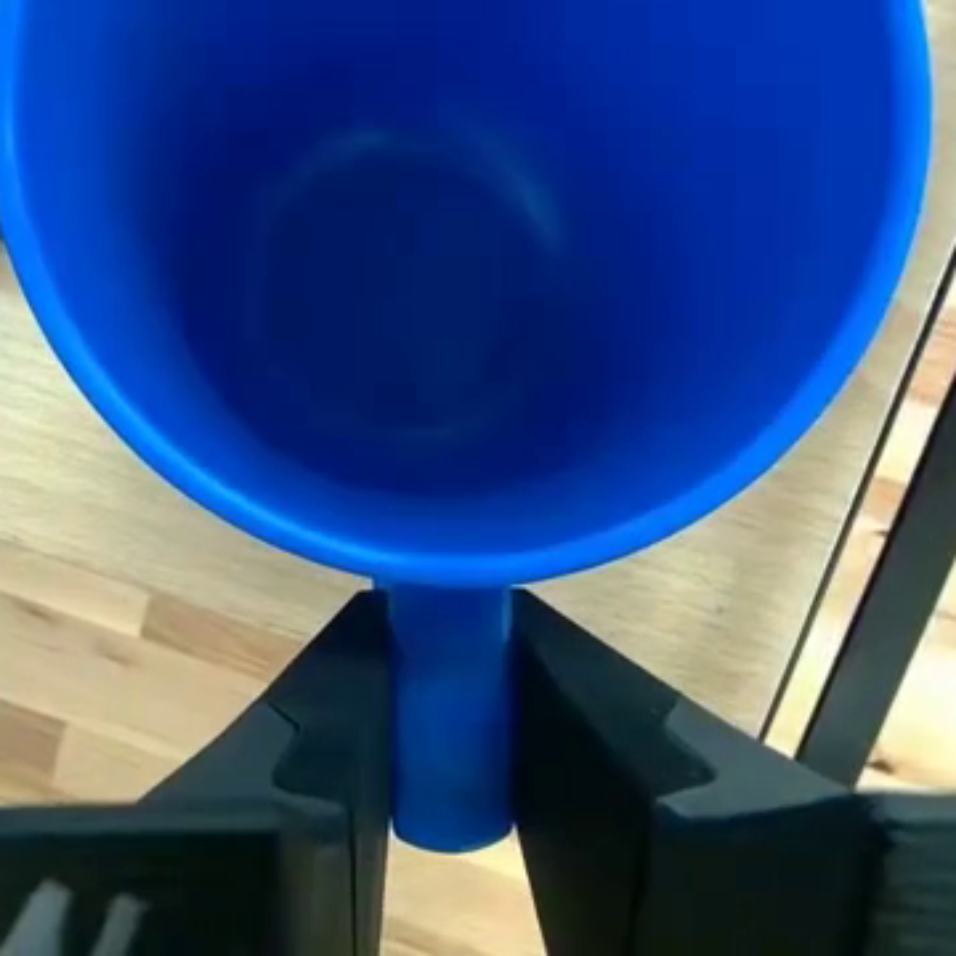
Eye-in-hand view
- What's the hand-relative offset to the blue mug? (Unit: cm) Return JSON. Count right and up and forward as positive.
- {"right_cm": 0.4, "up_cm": 4.2, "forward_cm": 4.7}
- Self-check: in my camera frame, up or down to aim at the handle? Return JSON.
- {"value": "up"}
